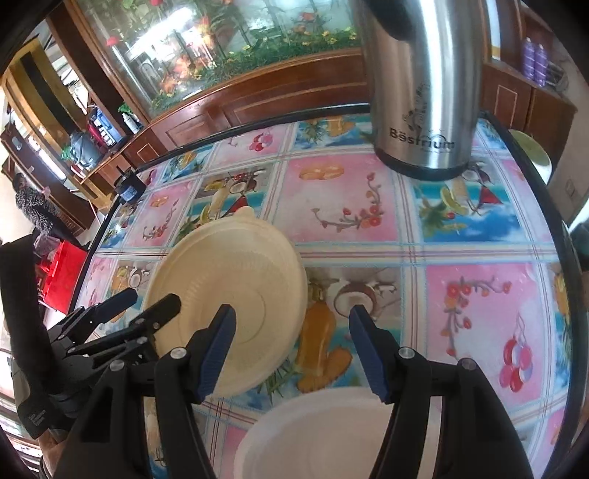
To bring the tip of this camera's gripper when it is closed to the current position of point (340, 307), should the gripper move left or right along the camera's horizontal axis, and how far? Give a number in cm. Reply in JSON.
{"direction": "right", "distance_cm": 3.6}

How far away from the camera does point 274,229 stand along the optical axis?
6.62 inches

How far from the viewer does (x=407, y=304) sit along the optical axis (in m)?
0.152

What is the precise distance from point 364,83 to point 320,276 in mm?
934

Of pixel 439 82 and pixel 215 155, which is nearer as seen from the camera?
pixel 439 82

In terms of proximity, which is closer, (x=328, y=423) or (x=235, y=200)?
(x=328, y=423)

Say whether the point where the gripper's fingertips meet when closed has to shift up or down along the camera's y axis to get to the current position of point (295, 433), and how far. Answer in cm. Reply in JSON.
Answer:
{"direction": "down", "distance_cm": 7.5}

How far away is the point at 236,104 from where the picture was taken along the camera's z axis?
89.9cm

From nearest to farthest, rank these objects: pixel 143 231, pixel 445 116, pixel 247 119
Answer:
pixel 445 116 → pixel 143 231 → pixel 247 119

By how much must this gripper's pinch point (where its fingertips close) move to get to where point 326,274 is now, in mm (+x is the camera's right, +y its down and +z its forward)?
(27, -16, 57)

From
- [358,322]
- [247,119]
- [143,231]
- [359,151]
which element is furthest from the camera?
[247,119]

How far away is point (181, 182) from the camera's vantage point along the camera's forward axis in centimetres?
35.0

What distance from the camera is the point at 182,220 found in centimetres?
29.0

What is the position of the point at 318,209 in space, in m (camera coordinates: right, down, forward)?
(0.026, -0.040, 0.224)

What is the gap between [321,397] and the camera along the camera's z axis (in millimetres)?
100

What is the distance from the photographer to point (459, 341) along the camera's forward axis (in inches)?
4.85

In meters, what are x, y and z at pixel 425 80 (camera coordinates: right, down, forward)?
(0.107, -0.136, 0.121)

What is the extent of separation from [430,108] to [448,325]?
177 mm

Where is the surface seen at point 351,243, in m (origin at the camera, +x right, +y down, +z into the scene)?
(0.051, -0.005, 0.194)

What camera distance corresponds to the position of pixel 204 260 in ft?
0.667

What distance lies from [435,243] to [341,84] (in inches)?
35.74

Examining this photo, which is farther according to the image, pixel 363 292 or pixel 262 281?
pixel 262 281

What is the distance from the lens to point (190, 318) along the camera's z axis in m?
0.197

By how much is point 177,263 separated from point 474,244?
269 mm

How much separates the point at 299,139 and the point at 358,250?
19.7cm

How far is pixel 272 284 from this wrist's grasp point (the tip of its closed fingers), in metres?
0.070

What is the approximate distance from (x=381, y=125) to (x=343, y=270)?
0.150 m
